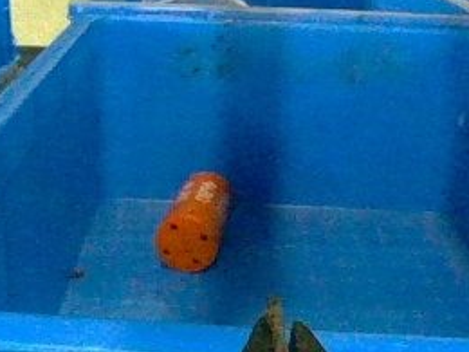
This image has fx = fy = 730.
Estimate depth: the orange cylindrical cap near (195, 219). 499 millimetres
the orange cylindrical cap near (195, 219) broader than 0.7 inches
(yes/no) Yes
